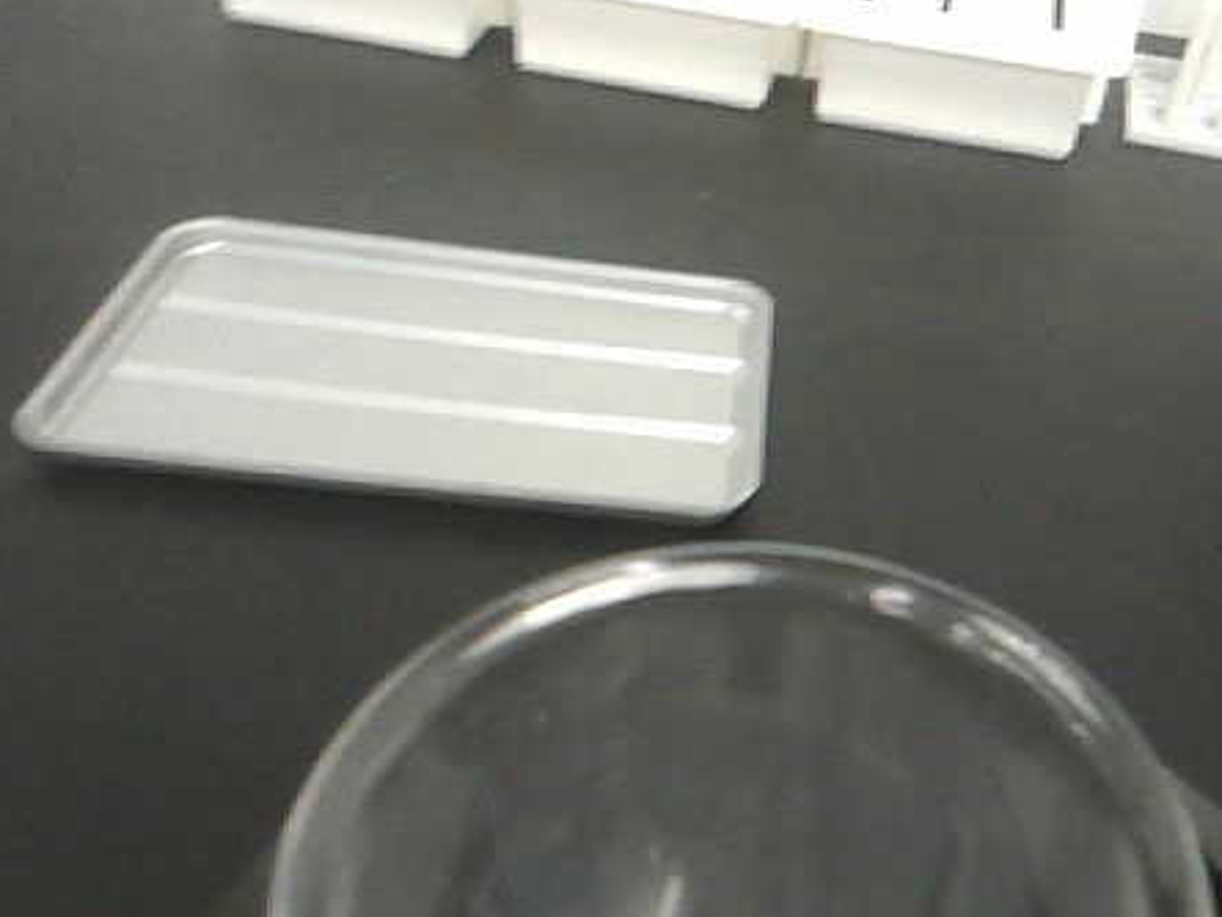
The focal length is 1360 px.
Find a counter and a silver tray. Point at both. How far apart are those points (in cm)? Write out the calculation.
Counter: at (1096, 494), depth ≈ 47.5 cm
Silver tray: at (411, 367), depth ≈ 48.6 cm
Gap in the image plane ≈ 24.5 cm
Depth gap = 48.6 − 47.5 = 1.1 cm
Straight-line distance = √(gap in the image plane² + depth gap²) = √(24.5² + 1.1²) = 24.5 cm
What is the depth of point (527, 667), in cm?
10.9
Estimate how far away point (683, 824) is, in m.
0.118
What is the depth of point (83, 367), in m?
0.458
